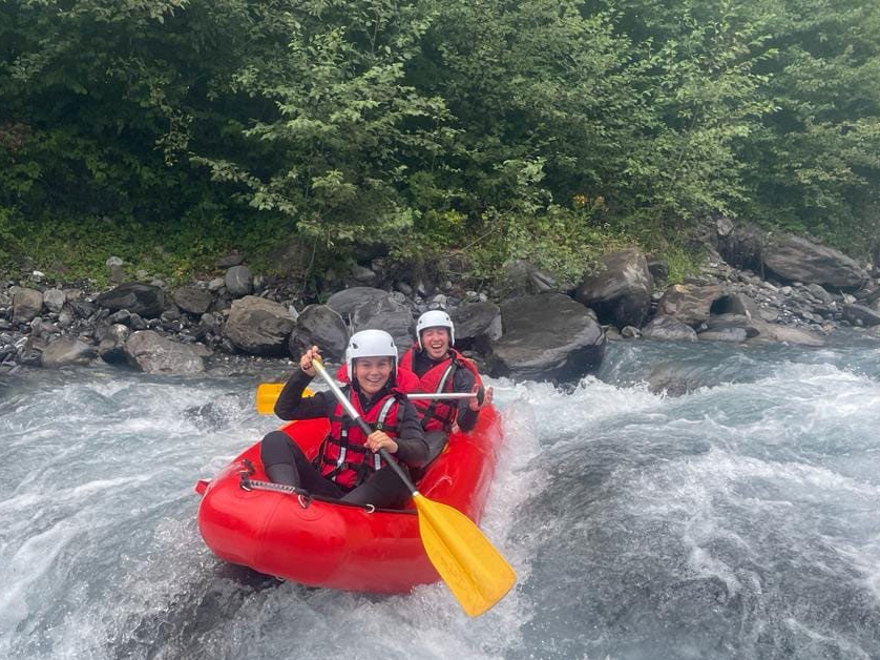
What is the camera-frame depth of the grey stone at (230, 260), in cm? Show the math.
Opposite edges: (215, 265), (244, 256)
Physical size parallel to the image plane ≈ 34.5 cm
Apparent size = √((244 - 215)² + (265 - 256)²) = 30 px
Focal length ≈ 780 px
Distance = focal length × physical size / apparent size = 780 × 34.5 / 30 = 897.0 cm
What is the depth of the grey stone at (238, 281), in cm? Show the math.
Opposite edges: (238, 265), (238, 297)
Physical size parallel to the image plane ≈ 35.5 cm
Apparent size = 297 - 265 = 32 px
Distance = focal length × physical size / apparent size = 780 × 35.5 / 32 = 865.3 cm
